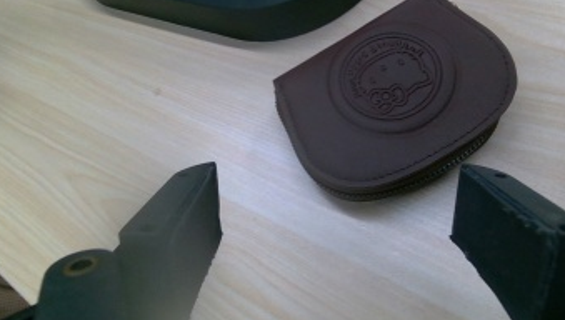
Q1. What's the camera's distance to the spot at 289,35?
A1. 23.8cm

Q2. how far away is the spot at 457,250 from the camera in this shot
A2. 15.6cm

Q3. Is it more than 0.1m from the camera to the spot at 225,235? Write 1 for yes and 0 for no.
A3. 1

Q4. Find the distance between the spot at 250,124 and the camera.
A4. 22.2cm

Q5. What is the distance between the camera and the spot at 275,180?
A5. 20.0cm

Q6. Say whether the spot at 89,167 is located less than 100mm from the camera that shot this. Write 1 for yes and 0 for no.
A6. 0

